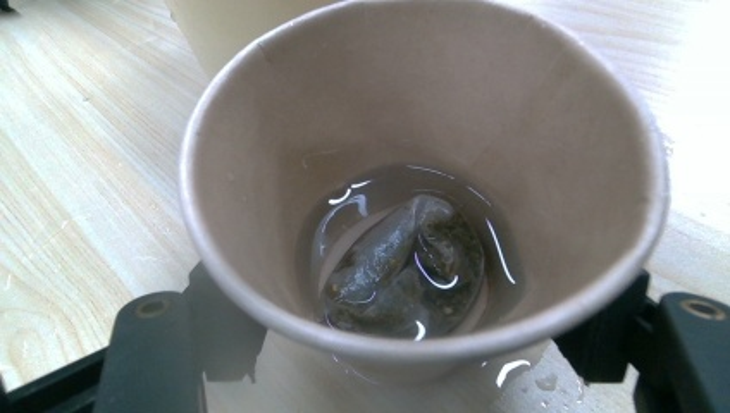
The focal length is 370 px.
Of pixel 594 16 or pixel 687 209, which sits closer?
pixel 687 209

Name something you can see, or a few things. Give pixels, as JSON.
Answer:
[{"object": "wet tea bag", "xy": [396, 258]}, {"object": "cup", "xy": [414, 129]}]

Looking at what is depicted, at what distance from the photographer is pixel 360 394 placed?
0.364 ft

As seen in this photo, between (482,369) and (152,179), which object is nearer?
(482,369)

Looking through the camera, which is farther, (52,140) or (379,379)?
(52,140)

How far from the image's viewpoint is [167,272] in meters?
0.140

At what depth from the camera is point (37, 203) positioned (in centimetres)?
16.6

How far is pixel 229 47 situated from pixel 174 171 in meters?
0.066

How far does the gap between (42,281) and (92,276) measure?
0.020 m

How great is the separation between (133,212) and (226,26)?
0.088m

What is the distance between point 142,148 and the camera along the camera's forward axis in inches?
7.09

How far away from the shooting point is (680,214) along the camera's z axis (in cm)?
13.5

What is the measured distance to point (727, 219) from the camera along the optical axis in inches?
5.23

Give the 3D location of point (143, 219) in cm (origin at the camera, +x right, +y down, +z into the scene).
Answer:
(-9.2, 0.5, 15.5)

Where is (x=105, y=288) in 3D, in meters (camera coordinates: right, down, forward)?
(-0.096, 0.030, 0.138)

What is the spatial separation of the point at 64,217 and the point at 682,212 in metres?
0.247

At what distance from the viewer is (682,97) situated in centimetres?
16.9

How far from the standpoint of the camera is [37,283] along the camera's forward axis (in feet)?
0.466
